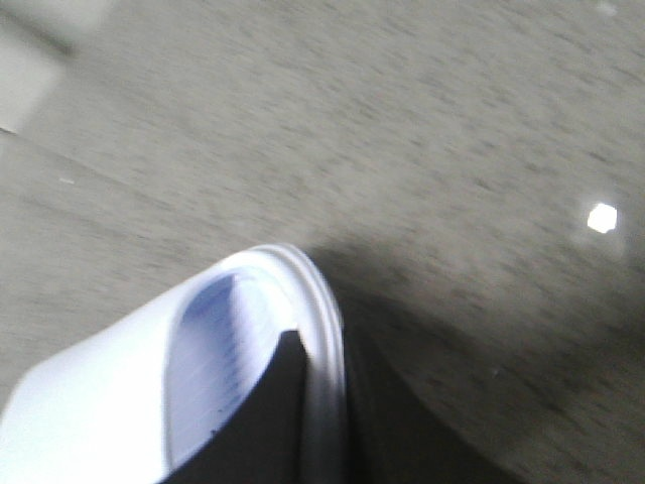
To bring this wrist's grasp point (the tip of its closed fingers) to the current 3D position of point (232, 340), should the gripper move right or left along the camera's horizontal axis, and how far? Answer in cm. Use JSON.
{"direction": "left", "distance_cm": 3.2}

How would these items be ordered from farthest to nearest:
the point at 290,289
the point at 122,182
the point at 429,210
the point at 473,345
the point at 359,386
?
1. the point at 122,182
2. the point at 429,210
3. the point at 473,345
4. the point at 290,289
5. the point at 359,386

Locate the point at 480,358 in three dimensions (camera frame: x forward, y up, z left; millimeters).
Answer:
(147, -38, -46)

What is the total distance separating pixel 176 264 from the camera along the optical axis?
25.6 centimetres

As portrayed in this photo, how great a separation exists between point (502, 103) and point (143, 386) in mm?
155

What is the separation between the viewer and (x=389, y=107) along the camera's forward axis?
0.667 feet

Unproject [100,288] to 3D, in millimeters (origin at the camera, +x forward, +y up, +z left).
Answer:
(293, -34, 133)

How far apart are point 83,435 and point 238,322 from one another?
0.247 feet

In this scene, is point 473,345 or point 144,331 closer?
point 473,345

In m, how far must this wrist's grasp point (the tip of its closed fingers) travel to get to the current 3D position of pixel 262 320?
0.044

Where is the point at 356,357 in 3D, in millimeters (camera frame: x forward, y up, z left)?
(97, -25, -6)

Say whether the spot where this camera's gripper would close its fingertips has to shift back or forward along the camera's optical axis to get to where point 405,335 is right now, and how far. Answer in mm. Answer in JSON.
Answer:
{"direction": "forward", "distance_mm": 47}

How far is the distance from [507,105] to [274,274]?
0.101 m

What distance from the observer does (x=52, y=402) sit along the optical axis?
0.210 m

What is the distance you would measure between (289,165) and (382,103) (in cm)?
5.1

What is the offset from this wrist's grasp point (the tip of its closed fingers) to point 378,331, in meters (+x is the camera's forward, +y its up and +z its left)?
(0.054, -0.003, -0.017)

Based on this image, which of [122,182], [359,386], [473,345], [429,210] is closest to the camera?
[359,386]

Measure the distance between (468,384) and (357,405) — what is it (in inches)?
3.03

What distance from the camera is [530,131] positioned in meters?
0.163

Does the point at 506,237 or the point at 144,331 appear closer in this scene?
the point at 506,237

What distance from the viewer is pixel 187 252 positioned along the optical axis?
9.99 inches

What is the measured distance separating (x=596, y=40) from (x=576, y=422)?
11.7cm

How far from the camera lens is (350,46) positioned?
23.0 centimetres

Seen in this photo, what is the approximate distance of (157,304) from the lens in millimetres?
225

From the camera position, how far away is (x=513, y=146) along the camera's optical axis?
0.165m

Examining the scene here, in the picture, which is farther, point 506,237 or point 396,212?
point 396,212

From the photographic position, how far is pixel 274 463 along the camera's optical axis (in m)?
0.065
